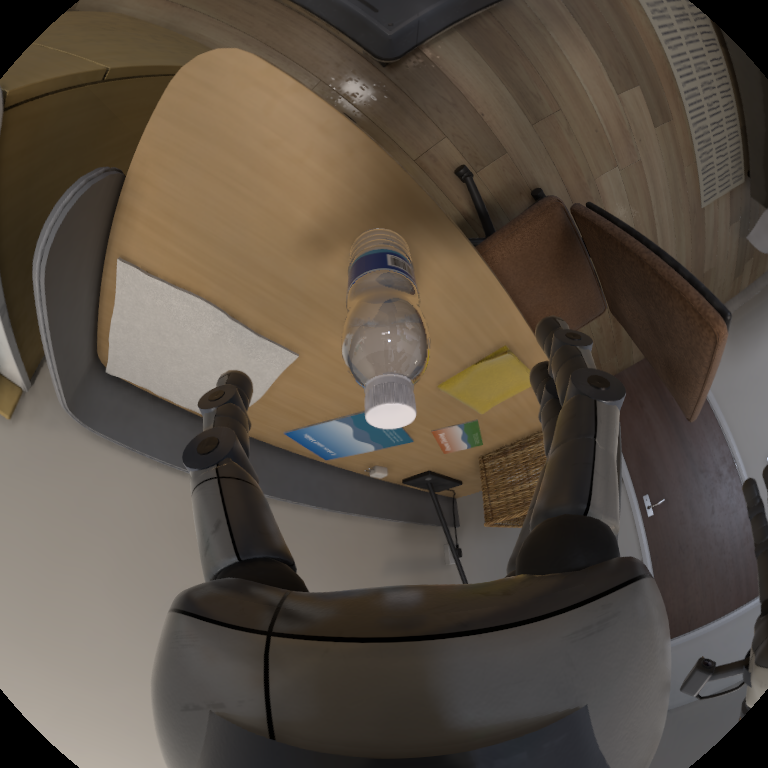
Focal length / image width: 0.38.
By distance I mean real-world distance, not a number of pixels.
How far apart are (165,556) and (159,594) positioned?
0.264ft

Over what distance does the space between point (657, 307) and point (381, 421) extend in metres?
0.527

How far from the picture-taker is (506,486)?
2.204 feet

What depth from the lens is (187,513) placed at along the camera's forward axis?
18.28 inches

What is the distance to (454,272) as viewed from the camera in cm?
32.2

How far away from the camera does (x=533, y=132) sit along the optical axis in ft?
2.123

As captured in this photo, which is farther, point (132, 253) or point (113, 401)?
point (113, 401)

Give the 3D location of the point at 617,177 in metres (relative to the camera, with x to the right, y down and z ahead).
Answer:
(0.935, -0.827, 0.708)

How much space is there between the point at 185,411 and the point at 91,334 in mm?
269

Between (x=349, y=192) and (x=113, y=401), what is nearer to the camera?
(x=349, y=192)

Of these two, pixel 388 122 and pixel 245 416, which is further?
pixel 388 122

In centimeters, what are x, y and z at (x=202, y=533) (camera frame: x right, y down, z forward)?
(-4.2, 3.4, 5.3)

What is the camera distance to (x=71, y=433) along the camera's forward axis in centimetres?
33.0

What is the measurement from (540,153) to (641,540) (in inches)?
84.85

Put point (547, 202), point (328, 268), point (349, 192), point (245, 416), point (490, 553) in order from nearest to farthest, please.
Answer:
point (245, 416)
point (349, 192)
point (328, 268)
point (547, 202)
point (490, 553)

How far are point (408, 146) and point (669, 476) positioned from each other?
7.525 feet

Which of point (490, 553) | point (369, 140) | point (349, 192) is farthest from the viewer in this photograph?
point (490, 553)

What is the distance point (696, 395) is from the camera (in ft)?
1.130

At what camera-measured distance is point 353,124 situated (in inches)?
7.33

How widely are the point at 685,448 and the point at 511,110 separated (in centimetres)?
213.0

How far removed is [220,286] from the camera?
1.029 feet

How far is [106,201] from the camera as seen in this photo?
0.169 meters

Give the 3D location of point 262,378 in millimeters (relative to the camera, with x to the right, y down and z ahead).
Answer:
(-200, -9, 458)
